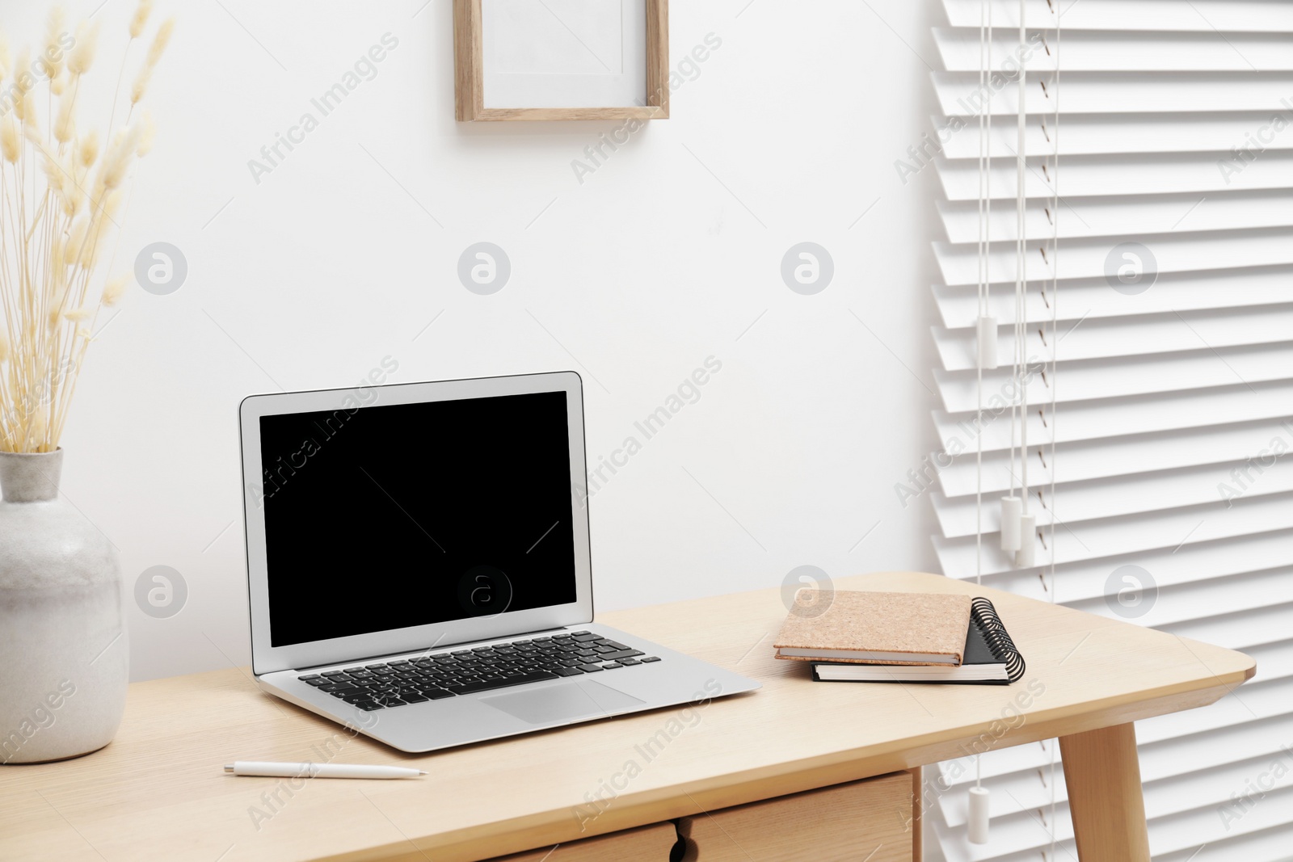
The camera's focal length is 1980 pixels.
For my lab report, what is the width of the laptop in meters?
Close to 0.35 m.
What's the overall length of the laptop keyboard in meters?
Around 0.30 m, longest side.
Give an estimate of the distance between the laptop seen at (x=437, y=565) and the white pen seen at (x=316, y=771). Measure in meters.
They're about 0.30 m apart.
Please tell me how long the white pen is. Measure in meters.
Looks like 0.15 m.
